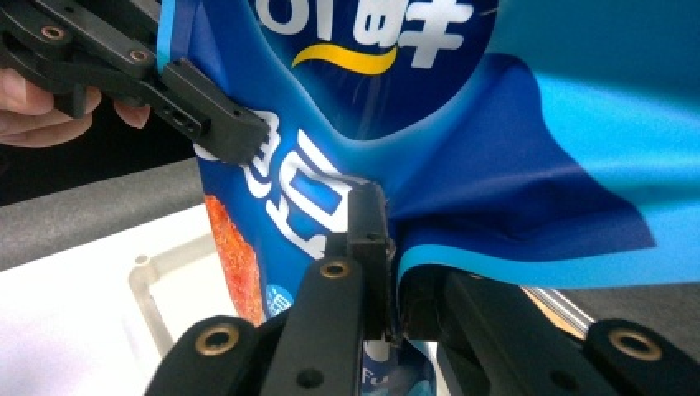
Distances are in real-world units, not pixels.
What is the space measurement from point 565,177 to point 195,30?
0.409 feet

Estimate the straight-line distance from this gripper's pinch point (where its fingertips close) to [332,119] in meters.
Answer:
0.035

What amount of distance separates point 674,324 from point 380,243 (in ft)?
5.223

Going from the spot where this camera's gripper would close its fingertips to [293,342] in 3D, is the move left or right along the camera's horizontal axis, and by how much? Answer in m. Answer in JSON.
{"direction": "left", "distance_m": 0.017}

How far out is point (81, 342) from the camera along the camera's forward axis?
0.348 metres

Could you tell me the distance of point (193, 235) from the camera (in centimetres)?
41.5

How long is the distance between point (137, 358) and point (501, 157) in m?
0.393

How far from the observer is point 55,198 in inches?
46.88

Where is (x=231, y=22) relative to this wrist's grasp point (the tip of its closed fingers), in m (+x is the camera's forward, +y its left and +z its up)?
(0.007, 0.048, 0.065)

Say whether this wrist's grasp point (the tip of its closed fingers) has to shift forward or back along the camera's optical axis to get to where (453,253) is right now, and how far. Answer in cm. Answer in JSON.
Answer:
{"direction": "back", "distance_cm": 3.9}

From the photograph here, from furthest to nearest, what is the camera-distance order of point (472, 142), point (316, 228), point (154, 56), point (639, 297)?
1. point (639, 297)
2. point (154, 56)
3. point (316, 228)
4. point (472, 142)

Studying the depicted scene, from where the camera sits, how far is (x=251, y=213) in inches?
5.07

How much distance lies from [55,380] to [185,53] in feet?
1.171

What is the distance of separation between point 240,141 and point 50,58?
6.4 centimetres

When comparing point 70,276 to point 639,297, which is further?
point 639,297

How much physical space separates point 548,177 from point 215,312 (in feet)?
1.280

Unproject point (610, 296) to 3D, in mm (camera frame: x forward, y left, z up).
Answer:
(1240, -907, -344)

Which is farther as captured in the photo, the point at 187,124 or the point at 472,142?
the point at 187,124

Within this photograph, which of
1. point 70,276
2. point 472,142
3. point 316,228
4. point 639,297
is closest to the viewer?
point 472,142

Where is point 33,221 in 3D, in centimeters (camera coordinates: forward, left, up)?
(111.5, 98.8, -7.6)

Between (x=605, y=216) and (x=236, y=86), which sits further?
(x=236, y=86)

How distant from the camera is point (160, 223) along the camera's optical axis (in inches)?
18.31

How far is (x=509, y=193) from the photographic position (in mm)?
68

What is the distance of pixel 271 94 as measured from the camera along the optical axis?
0.335ft

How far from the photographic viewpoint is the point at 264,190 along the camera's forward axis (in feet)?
0.382

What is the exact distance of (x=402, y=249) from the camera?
81 mm

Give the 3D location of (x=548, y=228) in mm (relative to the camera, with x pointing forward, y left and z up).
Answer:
(67, -37, -6)
